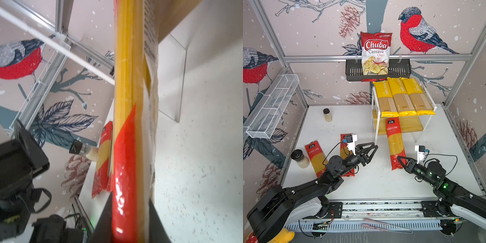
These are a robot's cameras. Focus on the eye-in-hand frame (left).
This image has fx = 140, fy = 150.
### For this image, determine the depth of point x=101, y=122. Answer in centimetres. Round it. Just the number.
84

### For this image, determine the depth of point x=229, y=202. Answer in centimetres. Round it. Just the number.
16

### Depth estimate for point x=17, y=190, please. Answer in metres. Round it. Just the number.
0.22

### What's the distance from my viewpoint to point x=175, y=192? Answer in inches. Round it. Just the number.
9

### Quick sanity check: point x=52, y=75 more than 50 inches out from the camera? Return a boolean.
False

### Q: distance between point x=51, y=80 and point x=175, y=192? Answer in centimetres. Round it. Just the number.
73

